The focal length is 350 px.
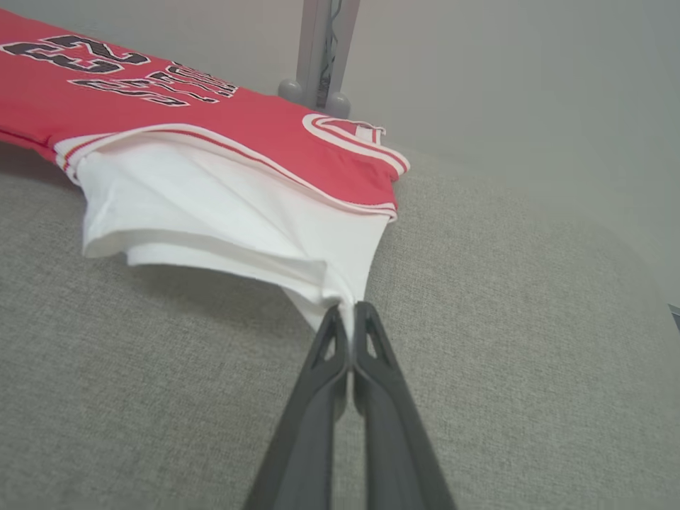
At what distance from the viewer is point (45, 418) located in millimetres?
115

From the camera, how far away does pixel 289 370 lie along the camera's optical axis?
0.147 metres

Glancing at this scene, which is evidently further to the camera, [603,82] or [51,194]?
[603,82]

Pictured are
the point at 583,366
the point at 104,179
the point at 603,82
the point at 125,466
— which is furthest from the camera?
the point at 603,82

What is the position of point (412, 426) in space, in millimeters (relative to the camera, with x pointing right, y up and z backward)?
(13, -32, -62)

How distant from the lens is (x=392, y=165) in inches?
9.16

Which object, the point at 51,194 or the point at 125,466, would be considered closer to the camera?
the point at 125,466

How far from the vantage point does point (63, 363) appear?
0.127 meters

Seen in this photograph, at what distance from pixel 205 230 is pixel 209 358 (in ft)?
0.179

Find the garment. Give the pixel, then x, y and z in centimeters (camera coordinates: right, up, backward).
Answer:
[190, 92], at (-10.2, 11.1, -24.8)

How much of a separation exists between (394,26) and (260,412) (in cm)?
49.9

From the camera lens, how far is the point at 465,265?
217mm

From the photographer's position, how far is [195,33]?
51.9 cm

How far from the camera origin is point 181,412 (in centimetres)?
12.7

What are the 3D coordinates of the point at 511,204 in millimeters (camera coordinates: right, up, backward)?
(139, 41, -285)

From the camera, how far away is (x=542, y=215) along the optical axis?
11.27 inches

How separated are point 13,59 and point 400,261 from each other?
260 mm

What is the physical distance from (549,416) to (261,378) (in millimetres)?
144

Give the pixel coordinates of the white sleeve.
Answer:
(336, 295)
